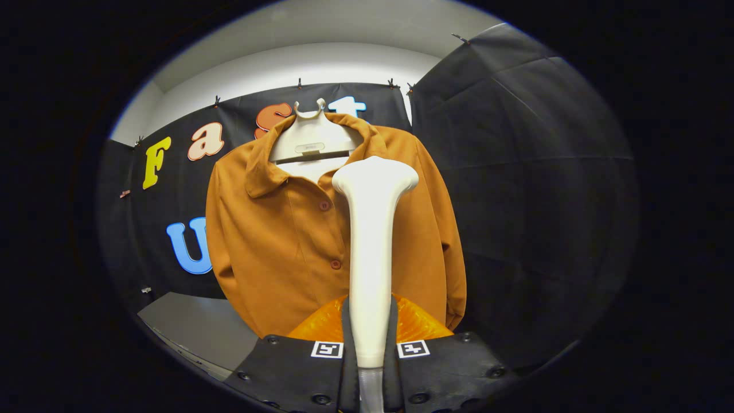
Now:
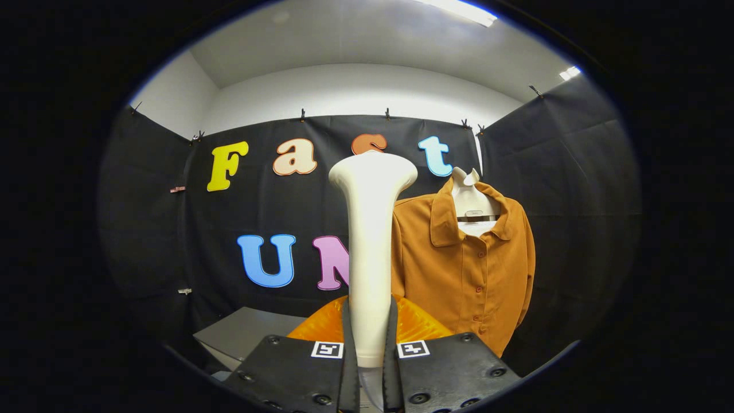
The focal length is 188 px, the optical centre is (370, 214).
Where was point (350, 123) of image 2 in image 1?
[259, 98]
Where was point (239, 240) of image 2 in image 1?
[168, 230]
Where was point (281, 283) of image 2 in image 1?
[205, 268]
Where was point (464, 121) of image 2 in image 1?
[390, 81]
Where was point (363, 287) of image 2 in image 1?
moved
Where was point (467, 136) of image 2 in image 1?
[393, 94]
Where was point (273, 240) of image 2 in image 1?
[191, 224]
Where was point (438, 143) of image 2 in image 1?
[354, 102]
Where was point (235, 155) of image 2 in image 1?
[161, 150]
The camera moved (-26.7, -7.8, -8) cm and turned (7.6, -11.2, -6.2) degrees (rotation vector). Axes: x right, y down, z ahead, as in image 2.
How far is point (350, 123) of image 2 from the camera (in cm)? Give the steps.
Match in image 1: (259, 98)
Lens distortion: too large to triangulate
Depth ~ 96.7 cm
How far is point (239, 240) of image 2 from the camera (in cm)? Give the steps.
Match in image 1: (168, 230)
Lens distortion: too large to triangulate
Depth ~ 76.5 cm
